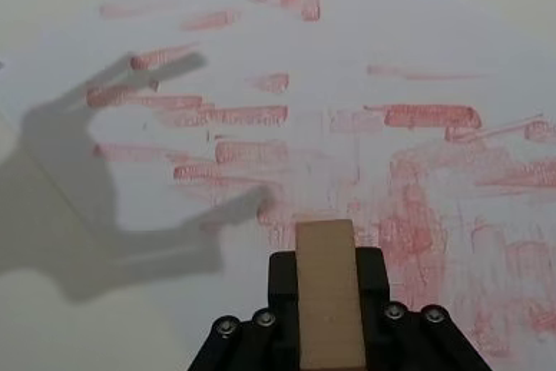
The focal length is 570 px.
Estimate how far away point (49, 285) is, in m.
0.212
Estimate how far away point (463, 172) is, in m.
0.234
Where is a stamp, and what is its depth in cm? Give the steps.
Location: (328, 292)
Edges: (298, 301), (360, 299)
Size in the image = sqrt((360 - 298)^2 + (301 - 299)^2) = 62 px
True size: about 1.6 cm
Depth = focal length * true size / size in the image = 570 * 1.6 / 62 = 14.7 cm
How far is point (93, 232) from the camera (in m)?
0.225
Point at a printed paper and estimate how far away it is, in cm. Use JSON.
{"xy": [328, 88], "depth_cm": 26.4}
